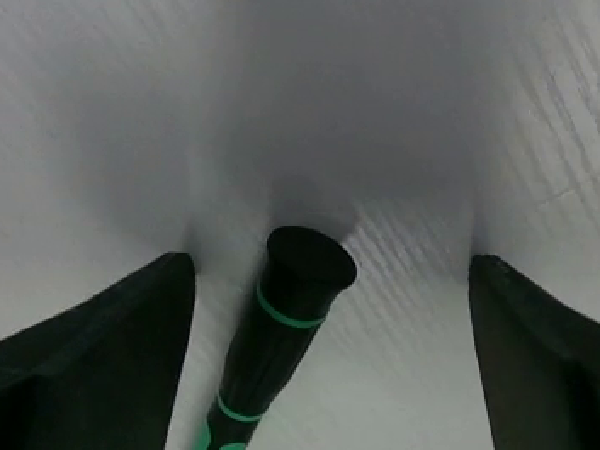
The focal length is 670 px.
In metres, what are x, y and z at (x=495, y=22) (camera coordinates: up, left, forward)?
(0.038, -0.036, 0.119)

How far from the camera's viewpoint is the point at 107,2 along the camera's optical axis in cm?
12.6

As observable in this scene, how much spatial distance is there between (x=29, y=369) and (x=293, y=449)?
108 millimetres

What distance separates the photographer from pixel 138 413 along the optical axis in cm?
11.5

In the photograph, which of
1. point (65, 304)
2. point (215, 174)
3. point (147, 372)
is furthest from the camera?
point (65, 304)

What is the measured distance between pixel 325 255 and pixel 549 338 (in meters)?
0.06

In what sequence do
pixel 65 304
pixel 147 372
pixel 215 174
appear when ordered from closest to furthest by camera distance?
pixel 147 372, pixel 215 174, pixel 65 304

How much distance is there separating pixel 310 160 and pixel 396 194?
0.065 ft

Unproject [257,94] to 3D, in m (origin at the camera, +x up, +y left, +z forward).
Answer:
(0.026, 0.008, 0.132)

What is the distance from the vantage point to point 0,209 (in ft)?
0.50

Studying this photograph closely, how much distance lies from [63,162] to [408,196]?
7.3 cm

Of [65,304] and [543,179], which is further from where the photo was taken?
[65,304]

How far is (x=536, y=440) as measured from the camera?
9.4cm

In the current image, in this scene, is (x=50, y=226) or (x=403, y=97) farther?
(x=50, y=226)

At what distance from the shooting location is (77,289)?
0.526 ft

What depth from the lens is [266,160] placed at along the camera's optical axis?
139 mm

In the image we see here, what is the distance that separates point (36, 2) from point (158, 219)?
0.05m

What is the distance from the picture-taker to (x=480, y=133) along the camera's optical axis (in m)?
0.13

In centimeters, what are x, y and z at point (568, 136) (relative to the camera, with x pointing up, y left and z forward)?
(1.8, -5.4, 12.9)

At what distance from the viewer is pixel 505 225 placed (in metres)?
0.14

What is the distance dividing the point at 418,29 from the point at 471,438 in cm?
10.8

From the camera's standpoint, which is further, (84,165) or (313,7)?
(84,165)

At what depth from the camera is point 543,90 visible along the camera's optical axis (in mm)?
125
